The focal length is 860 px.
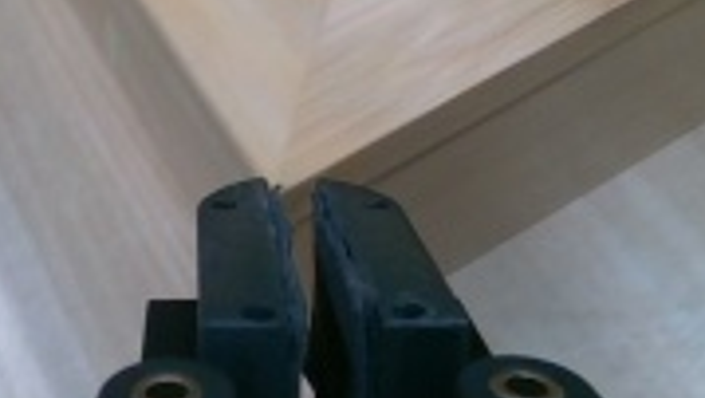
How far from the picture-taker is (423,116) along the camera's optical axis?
0.110m

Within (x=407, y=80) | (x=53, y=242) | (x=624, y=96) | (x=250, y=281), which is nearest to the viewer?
(x=250, y=281)

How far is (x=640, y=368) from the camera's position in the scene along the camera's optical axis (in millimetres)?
188

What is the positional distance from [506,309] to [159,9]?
10.8 cm

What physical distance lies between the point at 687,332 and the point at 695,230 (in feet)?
0.078

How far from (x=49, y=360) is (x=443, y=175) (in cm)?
10.2

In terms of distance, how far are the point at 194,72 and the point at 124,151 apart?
99mm

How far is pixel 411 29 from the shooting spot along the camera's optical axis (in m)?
0.114

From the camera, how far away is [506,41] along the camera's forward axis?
114mm

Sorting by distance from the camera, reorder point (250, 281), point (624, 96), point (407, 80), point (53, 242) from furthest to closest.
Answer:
point (53, 242) → point (624, 96) → point (407, 80) → point (250, 281)

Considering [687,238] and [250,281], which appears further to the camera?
[687,238]

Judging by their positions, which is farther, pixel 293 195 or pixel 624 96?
pixel 624 96

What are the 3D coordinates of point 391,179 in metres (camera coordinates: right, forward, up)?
(0.004, 0.106, 0.002)

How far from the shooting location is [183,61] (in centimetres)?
11.2

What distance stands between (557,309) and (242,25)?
0.108 meters

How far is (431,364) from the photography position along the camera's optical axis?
74 mm

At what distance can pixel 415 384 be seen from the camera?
74mm

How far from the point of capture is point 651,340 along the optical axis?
19.0 centimetres

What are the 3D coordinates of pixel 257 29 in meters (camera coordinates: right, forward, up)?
(-0.013, 0.114, 0.023)

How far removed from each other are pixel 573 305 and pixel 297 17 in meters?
0.106

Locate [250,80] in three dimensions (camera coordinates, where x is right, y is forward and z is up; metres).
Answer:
(-0.014, 0.111, 0.015)

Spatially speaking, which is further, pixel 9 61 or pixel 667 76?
pixel 9 61

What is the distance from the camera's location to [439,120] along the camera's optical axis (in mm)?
115
